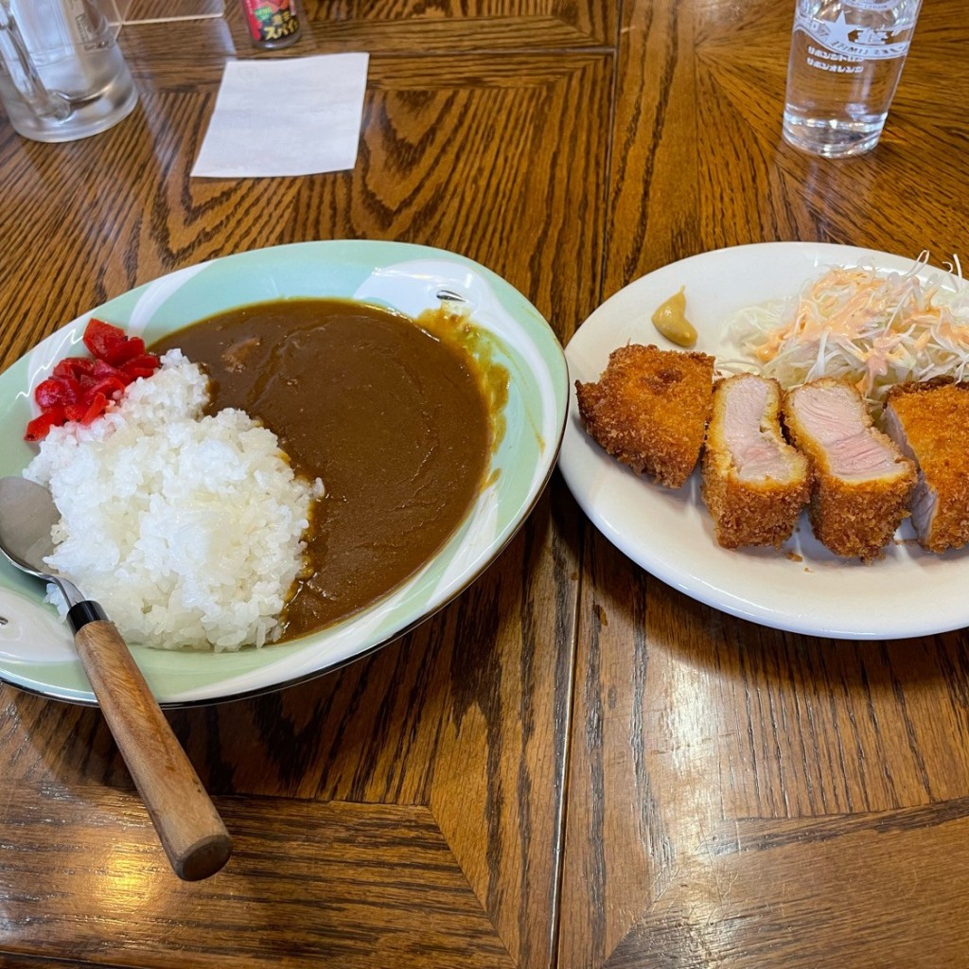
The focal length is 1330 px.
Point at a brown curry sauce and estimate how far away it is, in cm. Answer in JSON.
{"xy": [358, 433], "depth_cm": 50.2}
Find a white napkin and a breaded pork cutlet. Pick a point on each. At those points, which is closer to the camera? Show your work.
White napkin: at (285, 117), depth ≈ 71.9 cm
Breaded pork cutlet: at (849, 468), depth ≈ 46.8 cm
Comparison: 46.8 < 71.9
Answer: breaded pork cutlet
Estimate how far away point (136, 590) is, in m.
0.443
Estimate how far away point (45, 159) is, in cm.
72.0
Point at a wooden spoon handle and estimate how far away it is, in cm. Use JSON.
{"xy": [154, 755], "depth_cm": 37.8}
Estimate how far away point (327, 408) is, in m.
0.514
